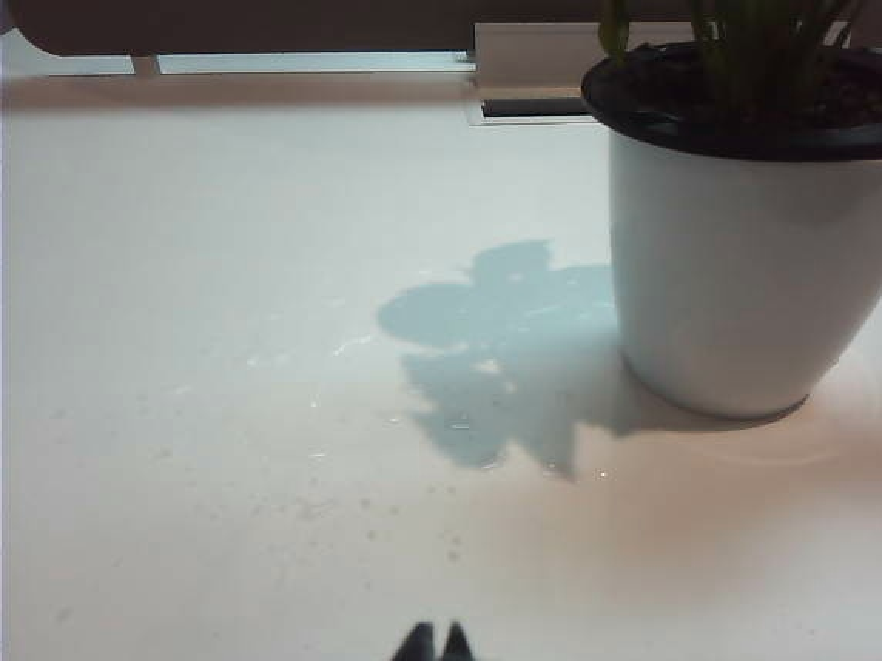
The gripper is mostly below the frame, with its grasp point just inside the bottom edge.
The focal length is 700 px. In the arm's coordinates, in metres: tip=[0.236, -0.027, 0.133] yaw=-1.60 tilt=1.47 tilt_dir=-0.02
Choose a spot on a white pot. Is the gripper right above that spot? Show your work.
White pot: pixel (764, 255)
Going straight down, the gripper lands: below the image
Error right in the image ~ 0.094 m
Error up in the image ~ 0.165 m
Image right, in the arm's axes = (cos(yaw), sin(yaw)) = (cos(-1.60), sin(-1.60)) = (-0.029, -1.000)
Image up, in the arm's axes = (-sin(yaw), cos(yaw)) = (1.000, -0.029)
Move = error right * image right + error up * image up = 0.094 * (-0.029, -1.000) + 0.165 * (1.000, -0.029) = (0.162, -0.099) m
Goal = tip + move = (0.236, -0.027) + (0.162, -0.099) = (0.398, -0.126) m
Distance to move = sqrt(0.162**2 + (-0.099)**2) = 0.190 m
Lined up (within 0.02 m)? 0.190 >= 0.02, so no
